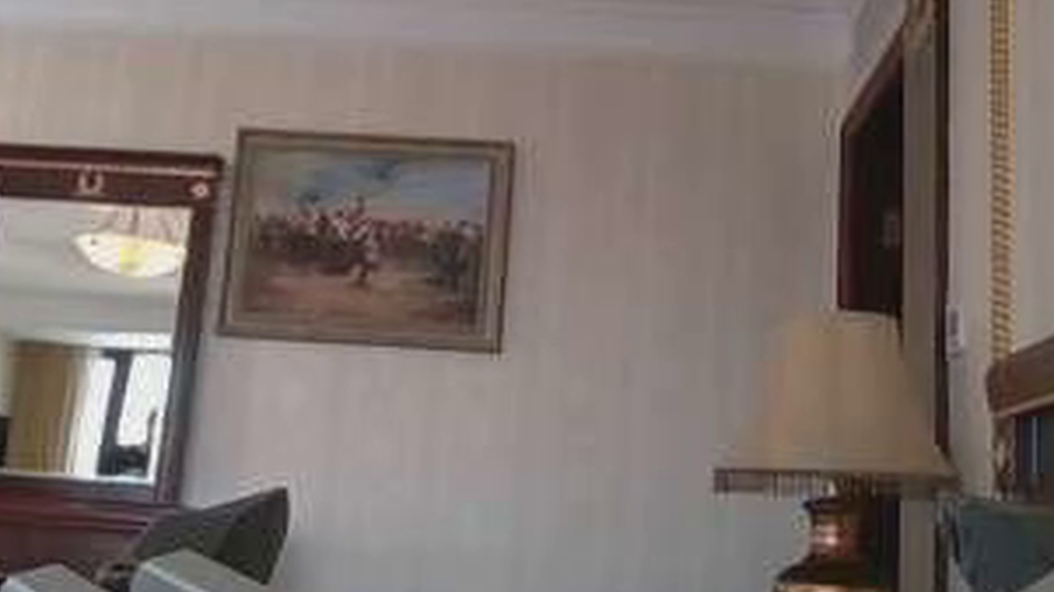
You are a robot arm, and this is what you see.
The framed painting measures 0.8 metres across.
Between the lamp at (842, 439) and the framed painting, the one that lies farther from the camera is the framed painting.
